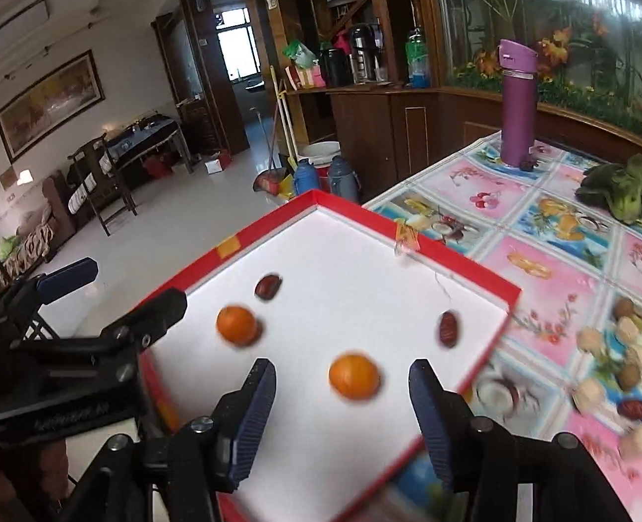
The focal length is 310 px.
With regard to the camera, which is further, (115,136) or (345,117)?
(115,136)

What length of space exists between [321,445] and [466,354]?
123 millimetres

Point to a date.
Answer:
(633,408)

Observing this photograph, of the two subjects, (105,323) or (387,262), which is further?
(105,323)

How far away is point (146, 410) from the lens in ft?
0.29

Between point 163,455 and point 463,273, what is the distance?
0.834 ft

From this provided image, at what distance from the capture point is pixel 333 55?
1.38 metres

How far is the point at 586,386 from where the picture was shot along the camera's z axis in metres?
0.13

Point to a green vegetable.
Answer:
(618, 191)

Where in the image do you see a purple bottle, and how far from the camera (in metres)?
[518,109], 0.371 metres

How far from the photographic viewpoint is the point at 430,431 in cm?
8.1

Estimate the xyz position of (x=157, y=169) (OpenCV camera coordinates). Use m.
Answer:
(-2.133, -1.225, 3.462)

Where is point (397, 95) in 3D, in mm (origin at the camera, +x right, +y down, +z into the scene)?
(348, -795, 1268)

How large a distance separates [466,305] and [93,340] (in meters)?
0.26

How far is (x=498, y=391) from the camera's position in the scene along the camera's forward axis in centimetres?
17.3

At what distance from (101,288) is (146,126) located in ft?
7.24

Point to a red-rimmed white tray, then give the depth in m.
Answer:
(247,236), 0.327 m

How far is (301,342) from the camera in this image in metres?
0.23

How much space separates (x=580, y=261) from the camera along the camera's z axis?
0.792 feet

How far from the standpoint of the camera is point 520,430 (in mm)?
147
